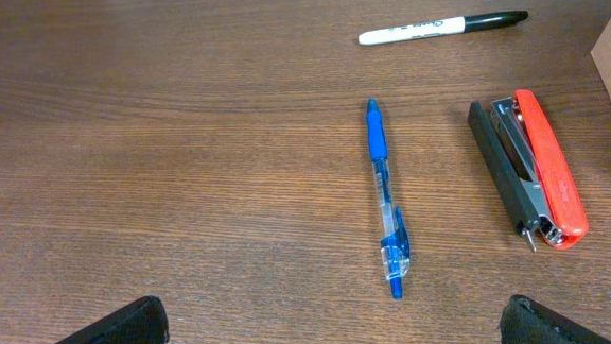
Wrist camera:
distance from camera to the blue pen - 19.3 centimetres
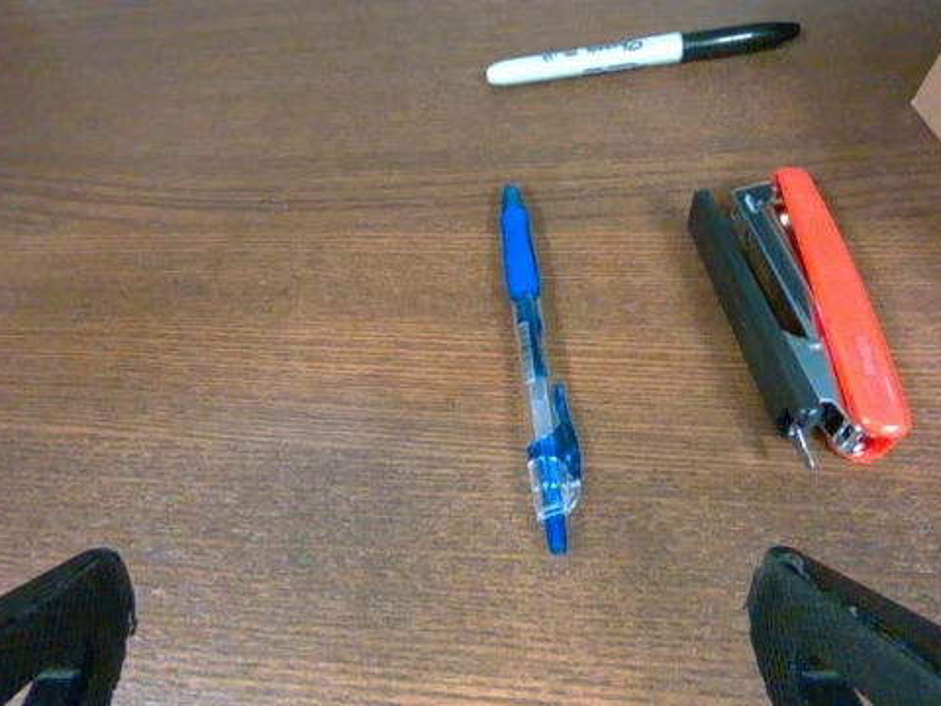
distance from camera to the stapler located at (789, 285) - 20.1 centimetres
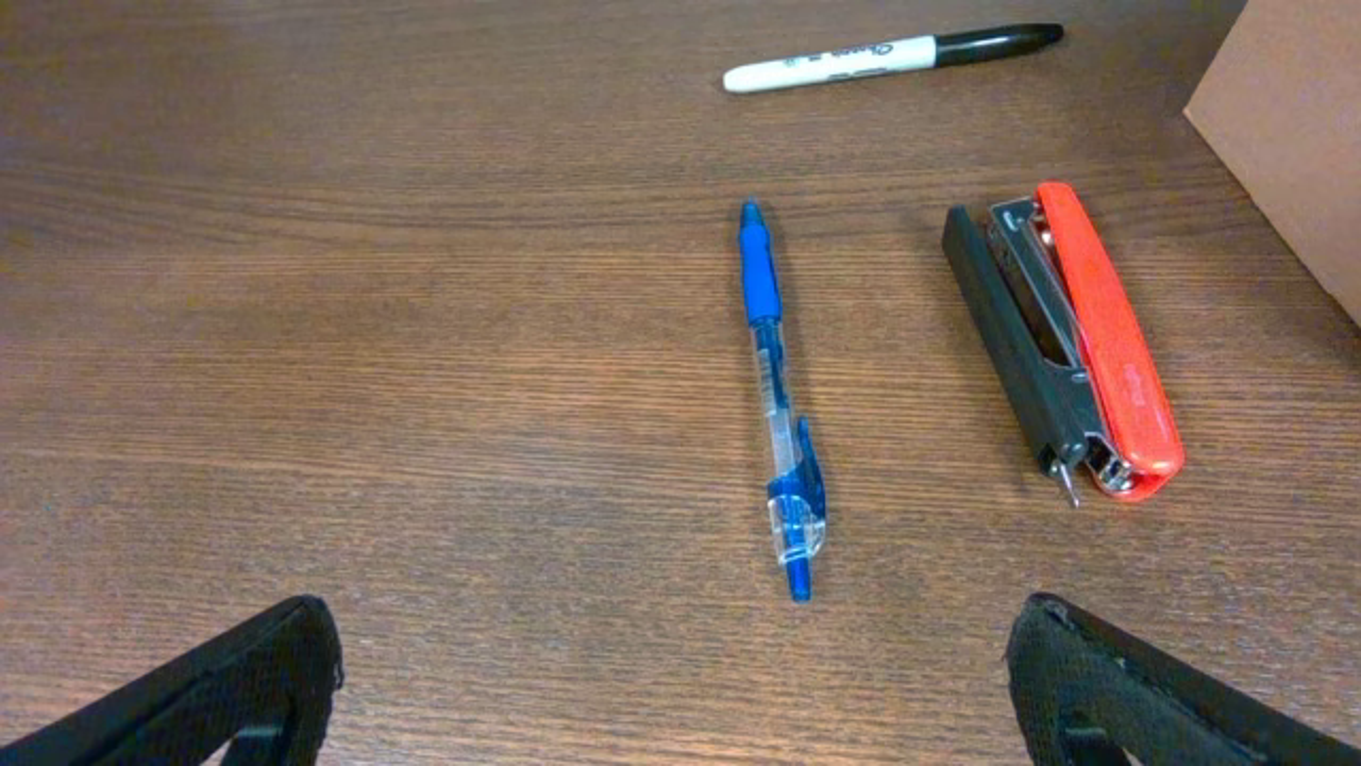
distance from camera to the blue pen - 19.3 centimetres
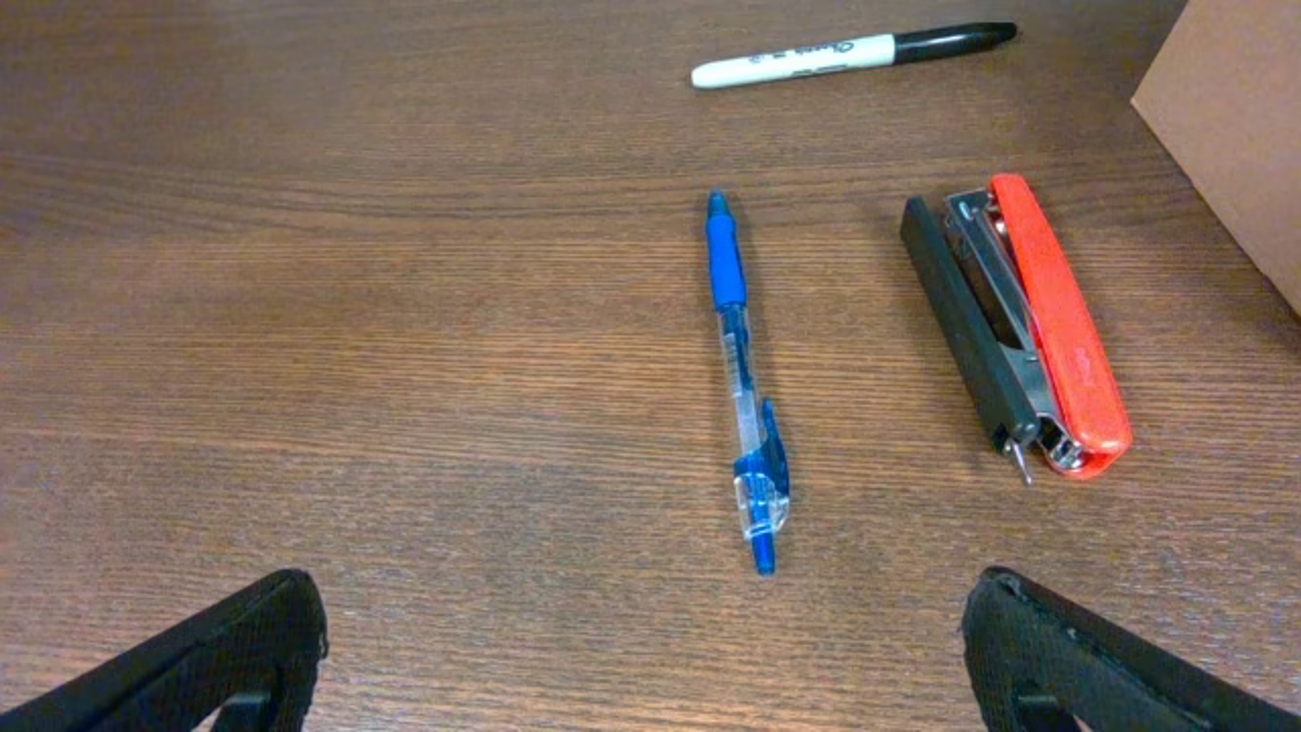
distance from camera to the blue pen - 19.3 centimetres
